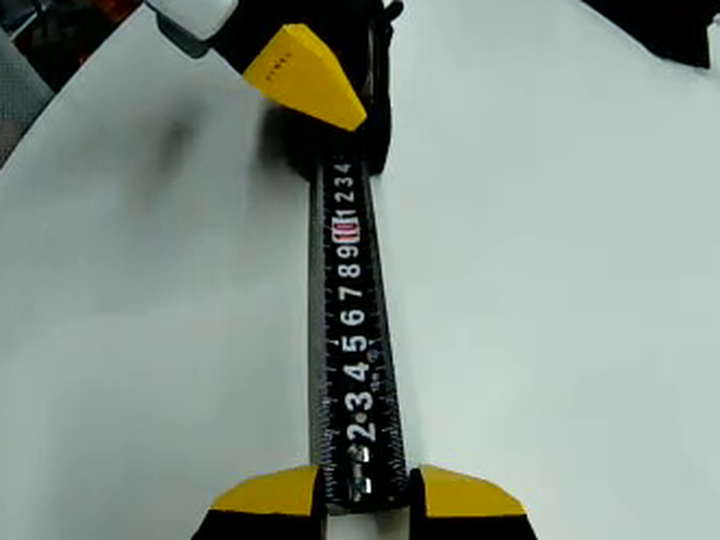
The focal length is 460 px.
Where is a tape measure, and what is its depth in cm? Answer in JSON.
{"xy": [356, 426], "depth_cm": 11.8}
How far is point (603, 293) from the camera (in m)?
0.175
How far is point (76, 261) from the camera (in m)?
0.185
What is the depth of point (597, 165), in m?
0.232
